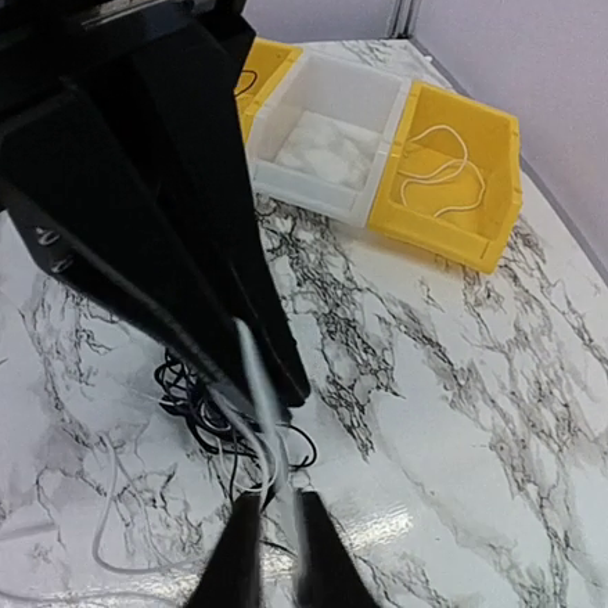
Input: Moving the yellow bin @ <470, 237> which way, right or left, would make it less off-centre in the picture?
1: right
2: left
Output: 2: left
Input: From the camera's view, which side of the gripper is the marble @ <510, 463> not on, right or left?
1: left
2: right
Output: 1: left
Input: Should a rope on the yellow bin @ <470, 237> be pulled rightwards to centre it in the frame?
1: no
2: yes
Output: 1: no
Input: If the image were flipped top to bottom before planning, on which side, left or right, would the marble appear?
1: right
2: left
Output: 1: right
